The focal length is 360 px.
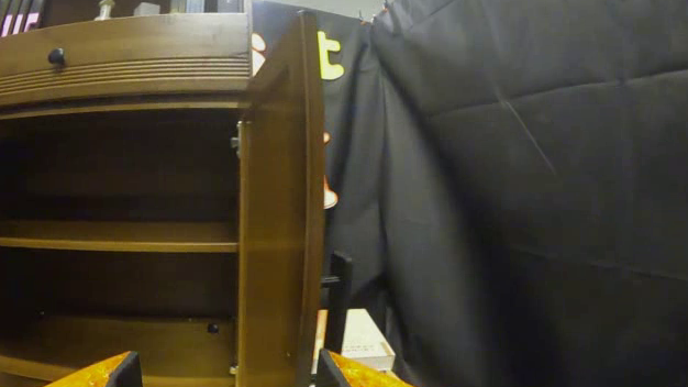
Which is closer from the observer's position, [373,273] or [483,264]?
[483,264]

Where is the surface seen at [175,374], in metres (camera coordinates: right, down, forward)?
(-0.267, 0.359, 0.486)

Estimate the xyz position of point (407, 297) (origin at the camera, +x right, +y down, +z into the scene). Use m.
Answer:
(0.223, 0.372, 1.107)

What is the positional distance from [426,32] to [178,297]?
1175 millimetres

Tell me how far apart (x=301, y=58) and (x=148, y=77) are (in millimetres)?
329

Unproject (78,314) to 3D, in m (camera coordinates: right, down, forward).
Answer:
(-0.635, 0.351, 0.645)

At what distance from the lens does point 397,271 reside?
1165mm

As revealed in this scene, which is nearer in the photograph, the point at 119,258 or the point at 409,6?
the point at 119,258

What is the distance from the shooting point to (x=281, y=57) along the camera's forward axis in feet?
0.82

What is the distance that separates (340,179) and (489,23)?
81.4 centimetres

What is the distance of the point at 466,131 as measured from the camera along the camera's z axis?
3.000ft

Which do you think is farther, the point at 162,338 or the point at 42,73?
the point at 162,338

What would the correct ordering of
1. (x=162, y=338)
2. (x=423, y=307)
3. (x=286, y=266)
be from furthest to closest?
(x=423, y=307) > (x=162, y=338) > (x=286, y=266)

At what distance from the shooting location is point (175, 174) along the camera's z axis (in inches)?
29.22

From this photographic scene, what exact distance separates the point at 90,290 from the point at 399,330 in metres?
0.97

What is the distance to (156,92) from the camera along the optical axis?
0.42m

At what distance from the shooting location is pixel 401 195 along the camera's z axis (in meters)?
1.19

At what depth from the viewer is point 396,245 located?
3.885ft

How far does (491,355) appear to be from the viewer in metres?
0.79

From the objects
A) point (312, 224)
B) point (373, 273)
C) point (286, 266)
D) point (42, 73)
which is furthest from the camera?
point (373, 273)

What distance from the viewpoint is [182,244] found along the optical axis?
438mm

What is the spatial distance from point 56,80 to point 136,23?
0.515 ft

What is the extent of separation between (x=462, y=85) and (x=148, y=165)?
2.795ft
